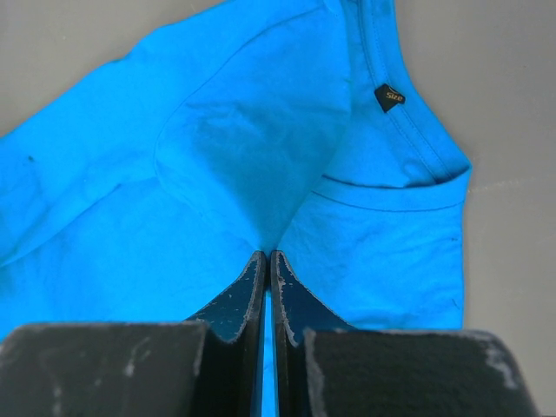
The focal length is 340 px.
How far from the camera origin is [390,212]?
0.816 feet

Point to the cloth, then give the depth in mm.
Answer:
(261,156), 201 mm

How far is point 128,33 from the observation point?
286 millimetres

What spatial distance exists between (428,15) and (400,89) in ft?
0.15

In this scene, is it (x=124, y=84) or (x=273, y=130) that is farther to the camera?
(x=124, y=84)

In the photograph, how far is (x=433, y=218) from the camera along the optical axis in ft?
0.78

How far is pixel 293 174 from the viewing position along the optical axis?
0.658ft

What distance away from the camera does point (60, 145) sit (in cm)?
33.5

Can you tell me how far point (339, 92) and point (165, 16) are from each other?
159mm

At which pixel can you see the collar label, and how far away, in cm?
[390,96], 22.9 cm

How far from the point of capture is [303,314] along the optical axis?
0.267ft

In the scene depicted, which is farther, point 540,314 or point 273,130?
point 540,314

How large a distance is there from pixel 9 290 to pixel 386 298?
446 mm

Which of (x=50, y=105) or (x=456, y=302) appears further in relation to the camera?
(x=50, y=105)

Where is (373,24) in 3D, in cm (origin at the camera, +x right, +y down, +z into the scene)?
(6.4, -12.5, 22.5)

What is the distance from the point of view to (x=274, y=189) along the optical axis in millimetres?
191

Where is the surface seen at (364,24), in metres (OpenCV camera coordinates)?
(0.058, -0.125, 0.227)

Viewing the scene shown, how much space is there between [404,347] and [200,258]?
0.969 ft

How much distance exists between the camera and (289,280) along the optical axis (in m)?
0.11
